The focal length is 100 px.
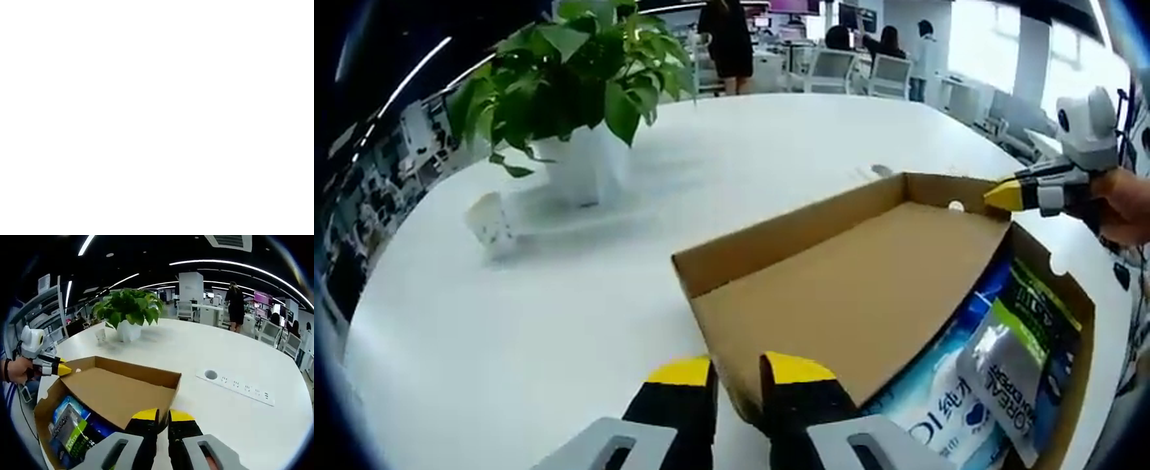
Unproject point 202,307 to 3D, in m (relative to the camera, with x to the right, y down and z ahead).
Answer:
(1.138, -1.465, 2.439)

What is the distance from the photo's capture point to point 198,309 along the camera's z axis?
281.4 centimetres

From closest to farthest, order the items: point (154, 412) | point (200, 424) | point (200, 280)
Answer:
point (154, 412)
point (200, 424)
point (200, 280)

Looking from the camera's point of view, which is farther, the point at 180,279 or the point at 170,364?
the point at 180,279

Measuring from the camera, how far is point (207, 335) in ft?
1.863

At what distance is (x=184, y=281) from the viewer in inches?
163.65

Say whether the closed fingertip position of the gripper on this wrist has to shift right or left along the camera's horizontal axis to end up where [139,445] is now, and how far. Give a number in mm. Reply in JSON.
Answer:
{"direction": "left", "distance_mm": 25}

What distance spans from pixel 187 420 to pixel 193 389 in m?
0.190

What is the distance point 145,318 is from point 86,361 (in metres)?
0.347

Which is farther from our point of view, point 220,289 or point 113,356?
point 220,289

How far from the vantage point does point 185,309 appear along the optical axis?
2757 millimetres

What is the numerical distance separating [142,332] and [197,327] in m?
0.404

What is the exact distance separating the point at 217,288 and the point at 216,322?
3.890 meters

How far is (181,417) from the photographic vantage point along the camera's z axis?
83 millimetres

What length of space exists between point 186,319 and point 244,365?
292.1 cm

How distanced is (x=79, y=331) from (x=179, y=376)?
273.4 centimetres

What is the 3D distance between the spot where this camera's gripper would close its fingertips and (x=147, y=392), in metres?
0.090

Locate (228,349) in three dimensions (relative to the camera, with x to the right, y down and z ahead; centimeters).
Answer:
(31.8, -5.1, 42.0)

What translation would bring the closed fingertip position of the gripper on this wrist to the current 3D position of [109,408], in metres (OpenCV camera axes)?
(-0.097, 0.023, 0.012)

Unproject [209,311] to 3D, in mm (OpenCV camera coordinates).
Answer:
(1309, -1351, 2379)

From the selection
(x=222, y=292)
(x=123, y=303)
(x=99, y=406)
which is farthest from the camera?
(x=222, y=292)

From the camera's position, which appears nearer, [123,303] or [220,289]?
[123,303]

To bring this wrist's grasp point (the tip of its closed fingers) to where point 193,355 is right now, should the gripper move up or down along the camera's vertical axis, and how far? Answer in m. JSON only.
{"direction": "up", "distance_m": 0.072}

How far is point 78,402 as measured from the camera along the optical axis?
156mm

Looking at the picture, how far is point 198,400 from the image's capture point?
226 mm

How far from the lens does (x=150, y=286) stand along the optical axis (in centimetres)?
494.6

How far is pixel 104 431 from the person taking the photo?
0.356 feet
